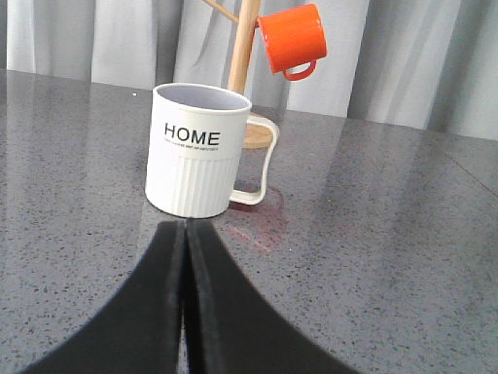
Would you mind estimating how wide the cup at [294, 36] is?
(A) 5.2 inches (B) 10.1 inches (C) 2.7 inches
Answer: C
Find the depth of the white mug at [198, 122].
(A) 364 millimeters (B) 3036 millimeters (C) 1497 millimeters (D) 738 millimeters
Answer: A
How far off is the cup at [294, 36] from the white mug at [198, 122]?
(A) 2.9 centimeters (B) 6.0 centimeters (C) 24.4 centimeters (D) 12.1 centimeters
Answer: C
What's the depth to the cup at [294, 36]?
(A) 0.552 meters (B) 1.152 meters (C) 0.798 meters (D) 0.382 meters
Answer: A
